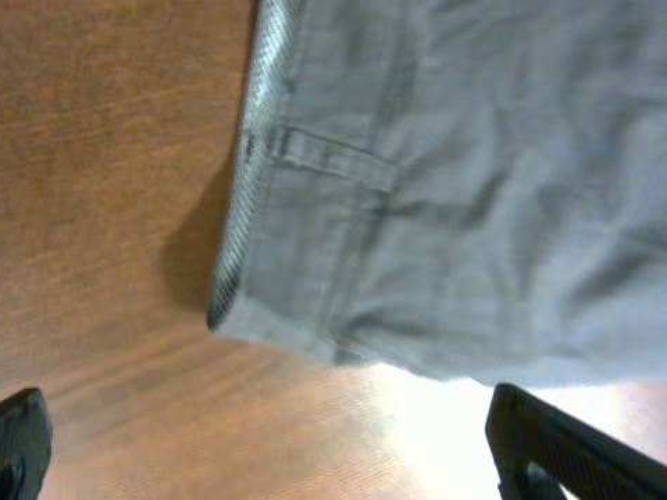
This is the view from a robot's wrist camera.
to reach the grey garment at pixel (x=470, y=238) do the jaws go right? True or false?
true
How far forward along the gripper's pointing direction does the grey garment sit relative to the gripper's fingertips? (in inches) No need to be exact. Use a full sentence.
To be level with the grey garment, the gripper must still advance 4 in.
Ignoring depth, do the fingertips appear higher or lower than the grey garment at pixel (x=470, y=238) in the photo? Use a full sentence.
The fingertips are lower in the photo.
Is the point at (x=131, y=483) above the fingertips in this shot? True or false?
False.
